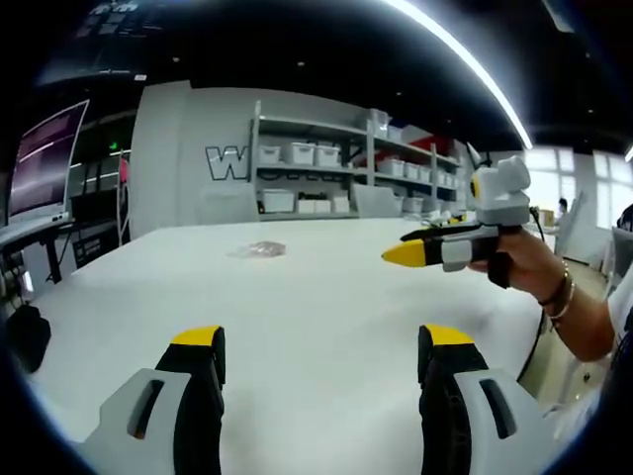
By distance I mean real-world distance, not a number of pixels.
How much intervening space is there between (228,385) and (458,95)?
417.8 centimetres

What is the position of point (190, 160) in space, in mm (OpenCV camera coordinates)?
(-1745, -1022, 2293)

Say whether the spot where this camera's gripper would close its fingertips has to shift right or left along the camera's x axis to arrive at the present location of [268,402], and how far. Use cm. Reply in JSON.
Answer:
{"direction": "left", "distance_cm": 3.2}

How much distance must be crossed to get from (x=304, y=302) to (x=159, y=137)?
2.911 metres

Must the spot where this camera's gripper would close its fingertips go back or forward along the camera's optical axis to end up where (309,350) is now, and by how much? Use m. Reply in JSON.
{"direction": "forward", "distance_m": 0.040}

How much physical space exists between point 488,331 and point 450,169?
512.1cm

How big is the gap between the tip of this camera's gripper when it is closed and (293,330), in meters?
0.086

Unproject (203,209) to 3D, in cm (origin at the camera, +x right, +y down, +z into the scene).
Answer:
(-78.7, -18.6, 124.8)

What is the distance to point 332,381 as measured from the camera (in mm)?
127

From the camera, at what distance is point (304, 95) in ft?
9.341

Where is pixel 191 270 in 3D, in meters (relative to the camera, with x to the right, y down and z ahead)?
(-0.247, 0.064, 0.344)

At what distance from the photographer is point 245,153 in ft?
8.749

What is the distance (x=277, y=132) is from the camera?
2.518 metres

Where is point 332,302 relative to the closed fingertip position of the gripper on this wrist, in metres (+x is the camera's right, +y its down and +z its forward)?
(0.018, 0.032, 0.133)

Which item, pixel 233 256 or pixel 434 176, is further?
pixel 434 176

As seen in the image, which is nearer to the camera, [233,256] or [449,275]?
[449,275]

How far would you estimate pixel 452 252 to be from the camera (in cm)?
17.8

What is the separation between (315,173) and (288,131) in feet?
2.626

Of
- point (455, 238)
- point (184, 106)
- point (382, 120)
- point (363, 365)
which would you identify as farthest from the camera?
point (382, 120)

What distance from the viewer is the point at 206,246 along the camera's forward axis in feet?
1.763

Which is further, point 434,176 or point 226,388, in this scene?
point 434,176

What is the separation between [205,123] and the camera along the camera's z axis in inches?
89.89

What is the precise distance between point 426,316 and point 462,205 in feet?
17.284

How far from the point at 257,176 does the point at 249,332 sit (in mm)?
2911

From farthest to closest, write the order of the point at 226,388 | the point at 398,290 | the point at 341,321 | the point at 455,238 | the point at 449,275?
1. the point at 449,275
2. the point at 398,290
3. the point at 341,321
4. the point at 455,238
5. the point at 226,388

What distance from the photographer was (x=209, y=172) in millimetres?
2454

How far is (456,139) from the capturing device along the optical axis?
4109mm
